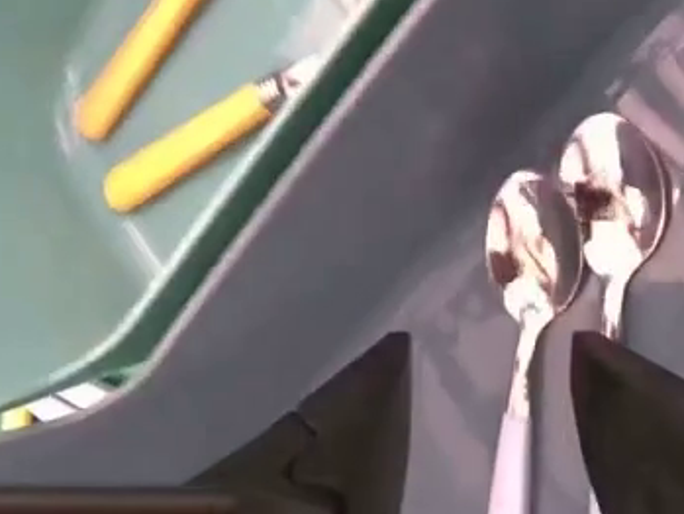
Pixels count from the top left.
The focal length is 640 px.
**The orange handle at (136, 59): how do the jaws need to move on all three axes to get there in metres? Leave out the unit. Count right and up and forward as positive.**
-0.131, 0.038, 0.171

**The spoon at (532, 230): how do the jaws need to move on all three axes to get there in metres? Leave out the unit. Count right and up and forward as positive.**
0.016, 0.001, 0.066

